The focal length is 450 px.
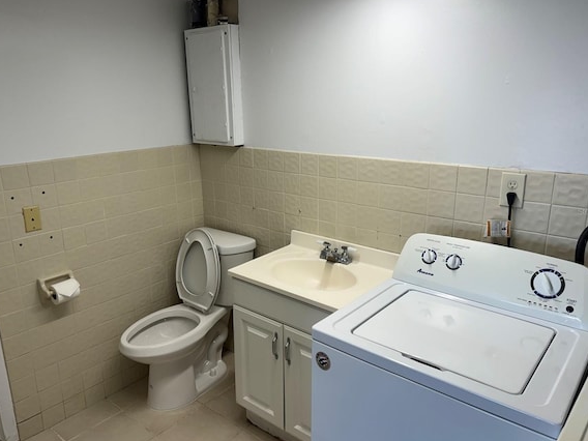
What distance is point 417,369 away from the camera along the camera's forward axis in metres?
1.15

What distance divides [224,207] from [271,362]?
99 centimetres

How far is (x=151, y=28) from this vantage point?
7.45 feet

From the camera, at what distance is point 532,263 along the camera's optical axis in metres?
1.46

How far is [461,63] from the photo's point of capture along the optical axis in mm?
1646

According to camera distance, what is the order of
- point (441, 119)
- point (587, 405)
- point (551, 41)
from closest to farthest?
1. point (587, 405)
2. point (551, 41)
3. point (441, 119)

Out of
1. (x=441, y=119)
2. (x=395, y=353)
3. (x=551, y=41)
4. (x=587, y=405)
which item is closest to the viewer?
(x=587, y=405)

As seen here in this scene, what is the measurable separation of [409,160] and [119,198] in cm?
143

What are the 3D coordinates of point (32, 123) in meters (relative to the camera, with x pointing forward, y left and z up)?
(1.92, 1.13, 0.42)

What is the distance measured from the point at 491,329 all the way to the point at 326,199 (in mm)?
998

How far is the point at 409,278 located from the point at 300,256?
63 cm

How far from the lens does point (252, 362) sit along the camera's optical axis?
2.05m

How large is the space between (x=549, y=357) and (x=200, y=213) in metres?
1.99

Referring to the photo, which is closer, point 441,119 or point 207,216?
point 441,119

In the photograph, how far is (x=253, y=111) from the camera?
7.60 feet

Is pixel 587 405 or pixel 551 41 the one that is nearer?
pixel 587 405

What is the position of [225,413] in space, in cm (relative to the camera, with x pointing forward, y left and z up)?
(227, 34, -96)

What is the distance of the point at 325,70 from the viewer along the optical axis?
78.9 inches

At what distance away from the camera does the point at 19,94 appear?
1.86 metres

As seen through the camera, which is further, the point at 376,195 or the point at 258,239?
the point at 258,239

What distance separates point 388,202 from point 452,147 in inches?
13.8

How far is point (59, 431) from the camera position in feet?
7.07

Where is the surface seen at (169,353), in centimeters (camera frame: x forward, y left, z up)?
(211, 58, -62)
